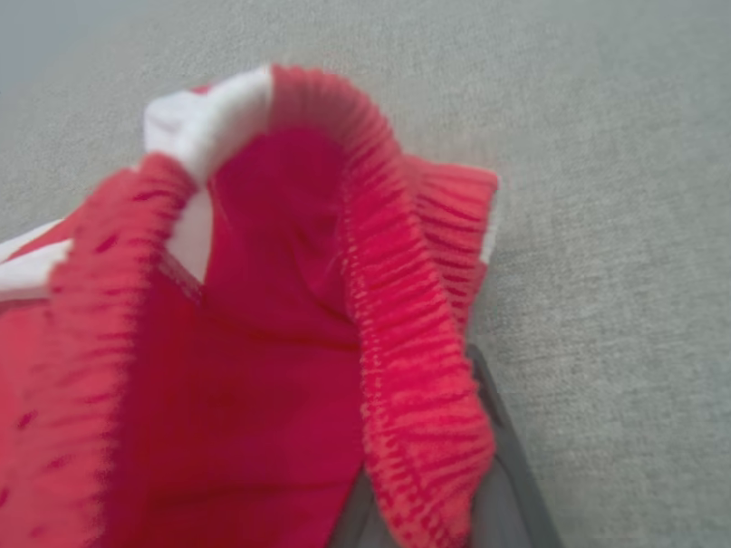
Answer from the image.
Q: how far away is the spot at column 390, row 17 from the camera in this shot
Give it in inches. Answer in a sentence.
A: In this image, the depth of the spot at column 390, row 17 is roughly 7.1in.
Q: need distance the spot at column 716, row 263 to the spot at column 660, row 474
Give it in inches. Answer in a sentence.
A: The spot at column 660, row 474 lies at a distance from the spot at column 716, row 263 of about 1.8in.
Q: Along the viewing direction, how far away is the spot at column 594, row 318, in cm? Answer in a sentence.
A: Looking through the camera, the spot at column 594, row 318 is about 9.2cm away.
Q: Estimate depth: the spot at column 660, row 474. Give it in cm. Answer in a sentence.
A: The distance from the camera to the spot at column 660, row 474 is 7.4cm.
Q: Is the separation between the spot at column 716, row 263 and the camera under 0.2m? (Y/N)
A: Y
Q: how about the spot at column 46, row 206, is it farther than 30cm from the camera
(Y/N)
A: N
